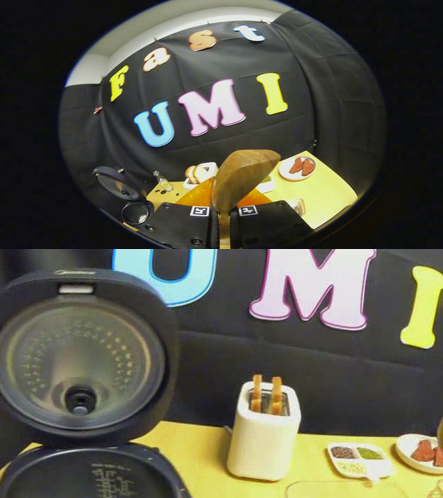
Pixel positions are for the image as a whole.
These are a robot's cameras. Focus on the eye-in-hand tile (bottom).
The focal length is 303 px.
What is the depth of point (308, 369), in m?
0.85
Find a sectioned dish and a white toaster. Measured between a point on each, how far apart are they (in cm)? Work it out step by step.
Sectioned dish: at (358, 460), depth ~ 64.7 cm
White toaster: at (263, 441), depth ~ 53.1 cm
Difference across the image ~ 27.8 cm
Depth difference = 64.7 - 53.1 = 11.6 cm
Total distance = sqrt(difference across the image**2 + depth difference**2) = sqrt(27.8**2 + 11.6**2) = 30.1 cm
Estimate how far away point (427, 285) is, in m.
0.79
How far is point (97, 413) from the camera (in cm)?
37.5
